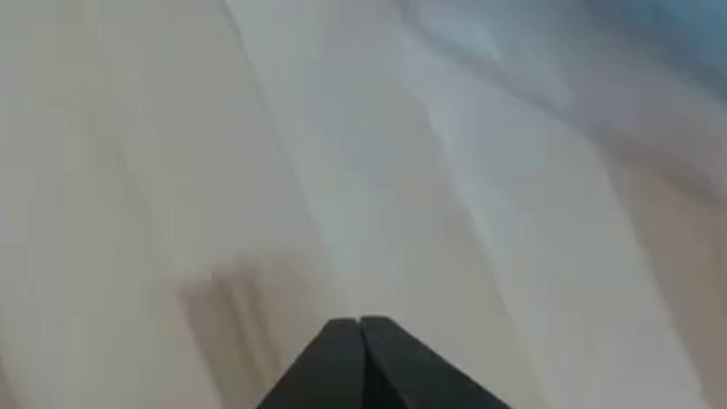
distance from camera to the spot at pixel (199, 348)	210 millimetres
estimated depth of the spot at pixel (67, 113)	212 millimetres
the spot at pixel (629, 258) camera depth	230 millimetres
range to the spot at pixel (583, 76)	233 millimetres
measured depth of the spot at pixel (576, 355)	224 millimetres
